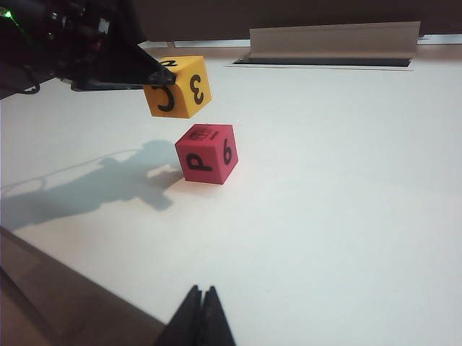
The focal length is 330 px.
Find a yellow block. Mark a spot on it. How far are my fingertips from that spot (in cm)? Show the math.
Where the fingertips would meet: pixel (204, 299), depth ~ 9.6 cm
Yellow block: pixel (180, 100), depth ~ 33.0 cm
Forward = object depth - fingertip depth = 33.0 - 9.6 = 23.4 cm
Right of the fingertips ~ -4.6 cm
Down from the fingertips ~ -10.9 cm
Straight-line distance = sqrt(forward**2 + right**2 + down**2) = sqrt(23.4**2 + (-4.6)**2 + (-10.9)**2) = 26.2 cm
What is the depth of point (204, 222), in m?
0.32
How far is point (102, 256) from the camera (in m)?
0.30
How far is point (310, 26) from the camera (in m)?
0.74
